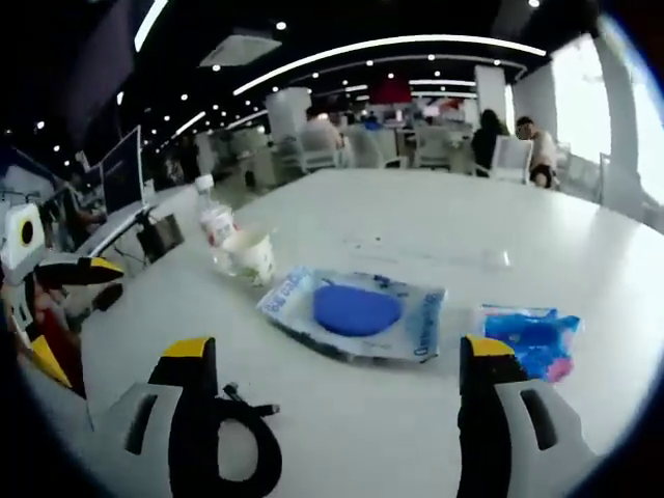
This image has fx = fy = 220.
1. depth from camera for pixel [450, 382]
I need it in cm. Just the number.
15.3
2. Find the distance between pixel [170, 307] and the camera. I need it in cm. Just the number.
29.2
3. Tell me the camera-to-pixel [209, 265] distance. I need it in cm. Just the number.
40.0
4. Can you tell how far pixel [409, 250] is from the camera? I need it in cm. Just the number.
35.2
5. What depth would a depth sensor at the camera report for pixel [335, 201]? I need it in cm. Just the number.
60.7
